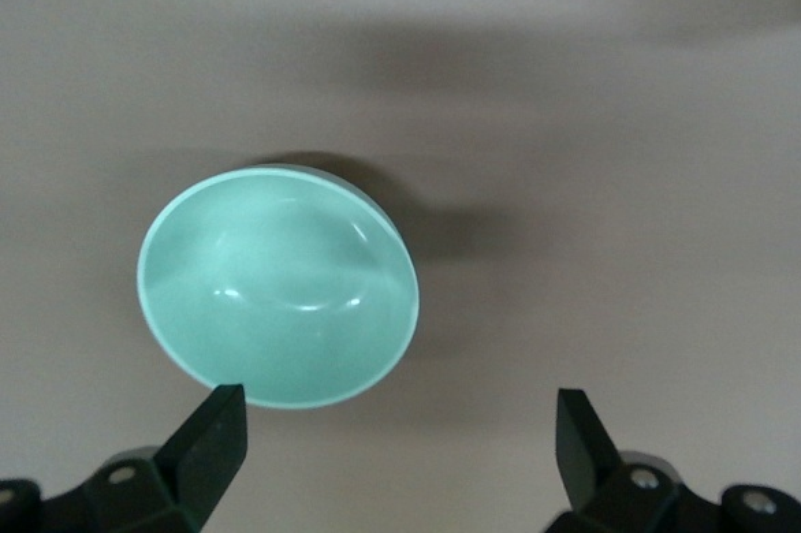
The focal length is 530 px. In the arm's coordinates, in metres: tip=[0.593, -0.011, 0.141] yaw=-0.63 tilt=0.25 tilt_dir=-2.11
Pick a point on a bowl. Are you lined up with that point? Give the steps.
Bowl: at (279, 286)
Where the gripper would land: (412, 222)
Offset right in the image ~ -0.077 m
Offset up in the image ~ -0.034 m
Image right, in the arm's axes = (cos(yaw), sin(yaw)) = (cos(-0.63), sin(-0.63)) = (0.808, -0.589)
Image up, in the arm's axes = (-sin(yaw), cos(yaw)) = (0.589, 0.808)
Move = offset right * image right + offset up * image up = -0.077 * (0.808, -0.589) + (-0.034) * (0.589, 0.808) = (-0.082, 0.018) m
New position = tip + move = (0.593, -0.011) + (-0.082, 0.018) = (0.511, 0.007) m
Distance to move = sqrt((-0.082)**2 + 0.018**2) = 0.084 m
Lined up (within 0.02 m)? 0.084 >= 0.02, so no
